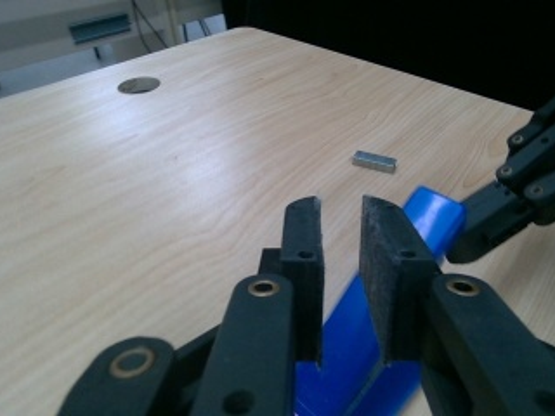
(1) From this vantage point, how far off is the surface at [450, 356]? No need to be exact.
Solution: About 6 centimeters
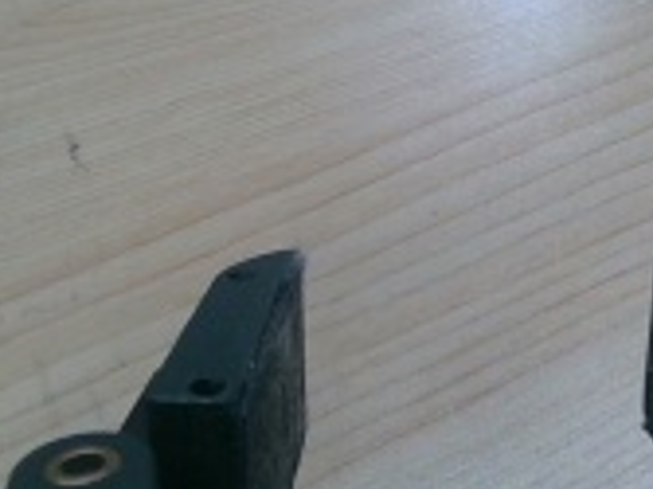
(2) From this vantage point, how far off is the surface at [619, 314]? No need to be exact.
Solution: About 18 centimeters
